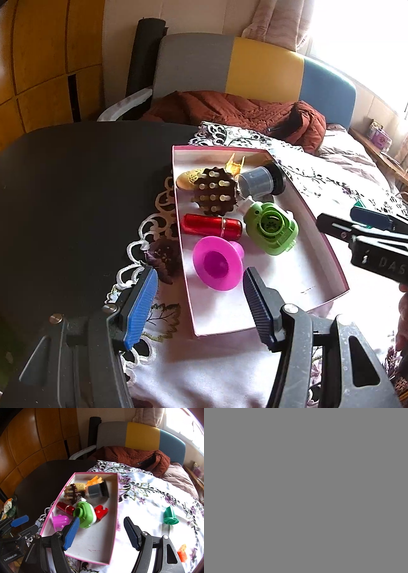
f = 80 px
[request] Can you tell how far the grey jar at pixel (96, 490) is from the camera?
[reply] Approximately 0.225 m
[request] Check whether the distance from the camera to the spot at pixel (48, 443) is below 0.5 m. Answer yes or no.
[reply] No
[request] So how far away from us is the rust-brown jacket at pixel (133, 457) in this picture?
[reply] Approximately 0.559 m
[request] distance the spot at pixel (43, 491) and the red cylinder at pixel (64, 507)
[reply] Approximately 0.215 m
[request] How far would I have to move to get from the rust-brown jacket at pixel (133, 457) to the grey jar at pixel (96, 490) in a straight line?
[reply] Approximately 0.541 m
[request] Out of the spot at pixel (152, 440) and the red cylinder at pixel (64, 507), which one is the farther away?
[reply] The spot at pixel (152, 440)
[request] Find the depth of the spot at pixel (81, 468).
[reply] Approximately 0.412 m
